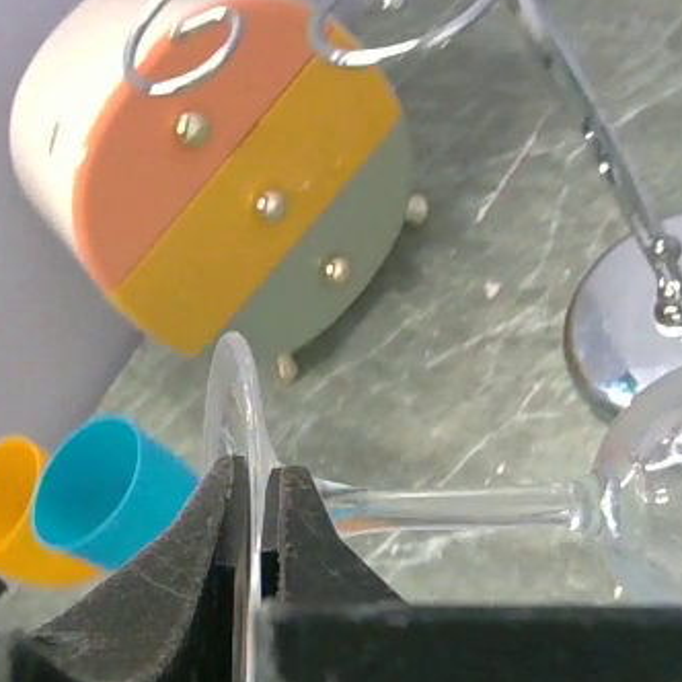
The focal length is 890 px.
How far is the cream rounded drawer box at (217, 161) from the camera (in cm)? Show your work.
Actual span ≈ 27.4 cm
Opposite edges: (64, 22), (359, 290)
Span in pixels = √((359 - 64)² + (290 - 22)²) = 399 px
Depth = focal length × actual span / span in pixels = 890 × 27.4 / 399 = 61.1 cm
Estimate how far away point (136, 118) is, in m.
0.515
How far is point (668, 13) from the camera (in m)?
0.637
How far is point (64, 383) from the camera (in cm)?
82.2
